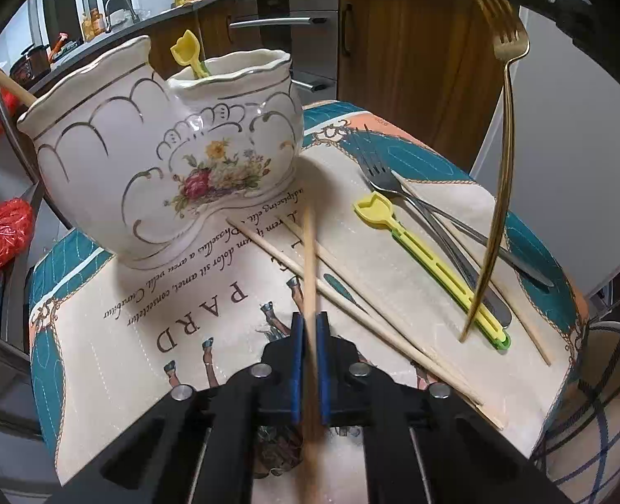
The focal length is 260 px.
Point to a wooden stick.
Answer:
(8, 85)

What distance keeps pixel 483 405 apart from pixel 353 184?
6.91 inches

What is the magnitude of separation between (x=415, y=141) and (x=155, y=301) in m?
0.27

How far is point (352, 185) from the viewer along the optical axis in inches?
7.51

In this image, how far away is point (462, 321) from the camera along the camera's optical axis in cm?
12.5

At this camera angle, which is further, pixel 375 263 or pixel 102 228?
pixel 375 263

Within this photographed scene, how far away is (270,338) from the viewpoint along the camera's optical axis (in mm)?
124

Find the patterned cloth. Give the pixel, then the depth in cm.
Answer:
(153, 319), 12.8 cm

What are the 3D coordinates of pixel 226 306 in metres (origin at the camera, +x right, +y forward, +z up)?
(-0.046, 0.134, -0.030)

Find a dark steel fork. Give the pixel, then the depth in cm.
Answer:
(414, 203), 16.1 cm

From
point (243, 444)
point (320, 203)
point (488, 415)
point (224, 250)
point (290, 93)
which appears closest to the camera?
point (243, 444)

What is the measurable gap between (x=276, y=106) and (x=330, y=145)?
0.11 meters

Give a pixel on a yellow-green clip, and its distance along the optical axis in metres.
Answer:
[431, 270], 0.140 metres

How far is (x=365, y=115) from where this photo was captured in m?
0.26

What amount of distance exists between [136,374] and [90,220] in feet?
0.29

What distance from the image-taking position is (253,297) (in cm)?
13.8

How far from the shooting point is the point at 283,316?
131 mm

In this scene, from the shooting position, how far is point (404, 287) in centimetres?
13.9

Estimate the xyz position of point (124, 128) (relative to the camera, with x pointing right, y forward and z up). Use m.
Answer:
(-0.080, 0.080, 0.055)

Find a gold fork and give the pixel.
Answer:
(503, 166)

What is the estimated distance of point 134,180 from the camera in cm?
9.5
